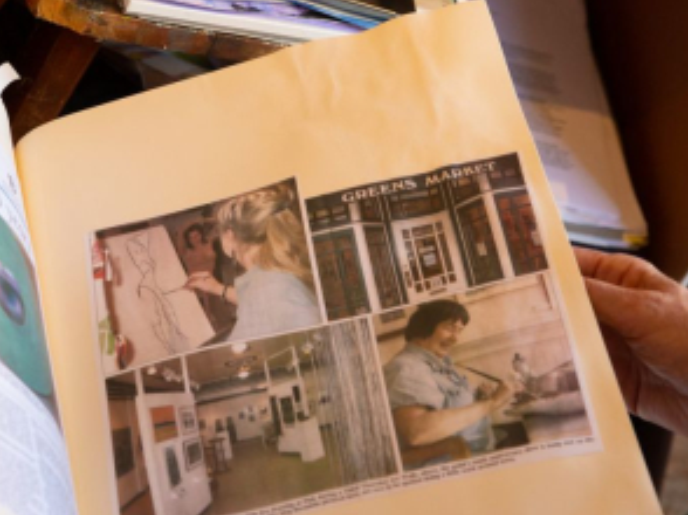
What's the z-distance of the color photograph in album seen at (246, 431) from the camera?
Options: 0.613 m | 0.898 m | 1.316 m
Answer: 0.898 m
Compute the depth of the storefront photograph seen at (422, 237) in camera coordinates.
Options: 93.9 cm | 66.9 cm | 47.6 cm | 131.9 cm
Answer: 93.9 cm
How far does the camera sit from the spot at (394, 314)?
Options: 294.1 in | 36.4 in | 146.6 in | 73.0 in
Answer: 36.4 in
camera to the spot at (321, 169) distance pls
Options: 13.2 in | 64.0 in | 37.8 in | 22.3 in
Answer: 37.8 in
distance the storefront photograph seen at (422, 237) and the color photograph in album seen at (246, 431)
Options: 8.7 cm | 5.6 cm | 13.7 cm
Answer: 13.7 cm
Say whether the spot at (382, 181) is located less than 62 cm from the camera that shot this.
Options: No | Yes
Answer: No
